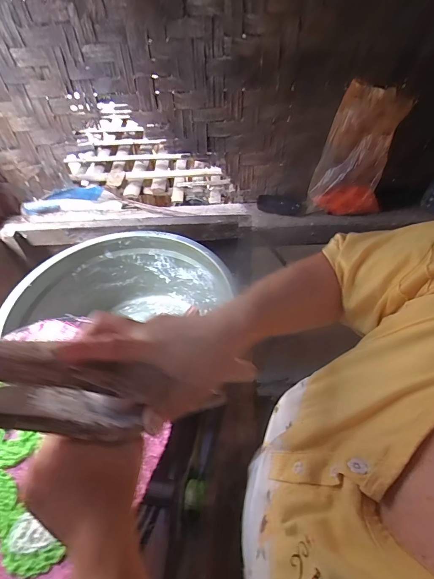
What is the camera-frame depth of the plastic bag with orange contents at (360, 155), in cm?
72.2
